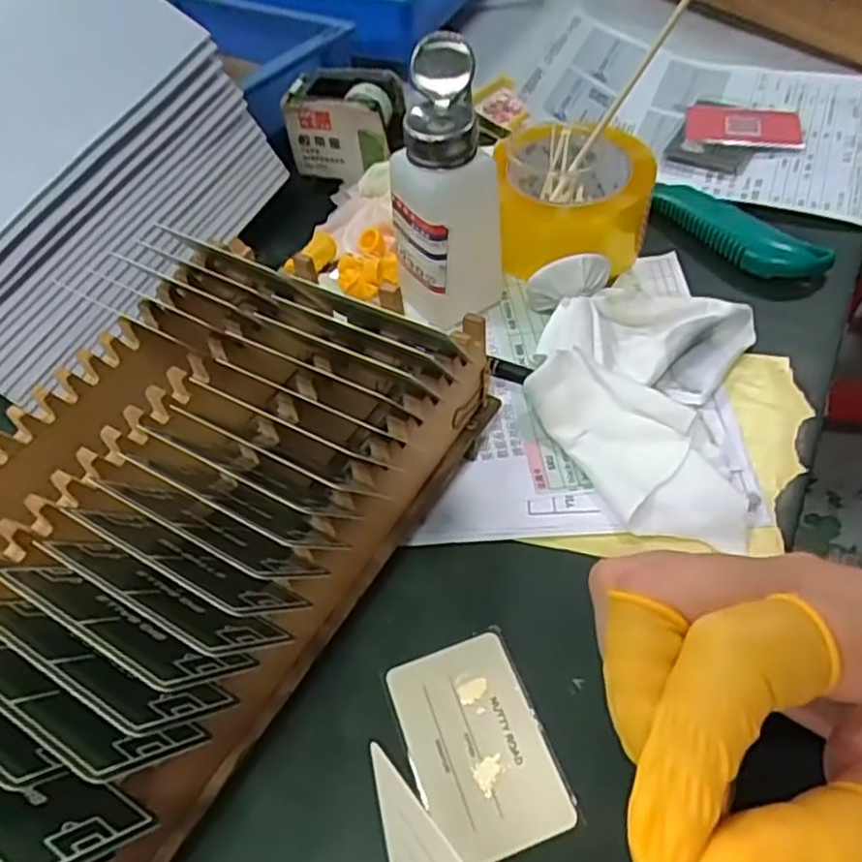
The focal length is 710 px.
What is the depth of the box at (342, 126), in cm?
52.3
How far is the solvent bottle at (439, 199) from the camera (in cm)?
40.7
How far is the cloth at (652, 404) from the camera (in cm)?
39.0
